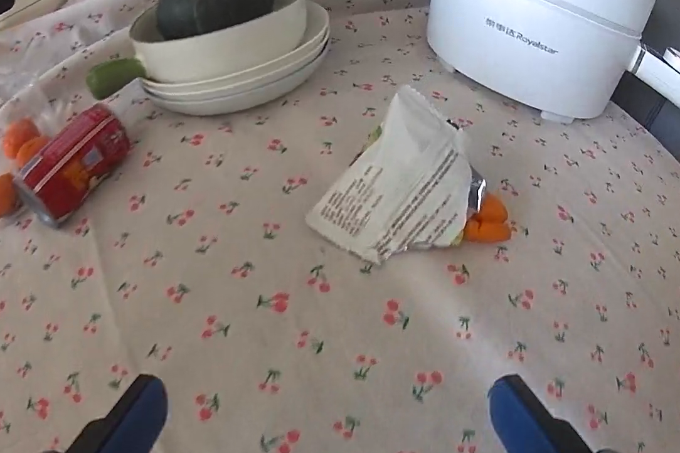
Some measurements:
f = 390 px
The white torn packet seen at column 404, row 192 width? Don't use digits.
Three inches
How far is the white torn packet seen at column 404, row 192 to the red can seen at column 91, row 147? Don't use digits.
Eight inches
Camera-to-white electric pot seen at column 537, row 13 range? Don't use digits.
Nine inches
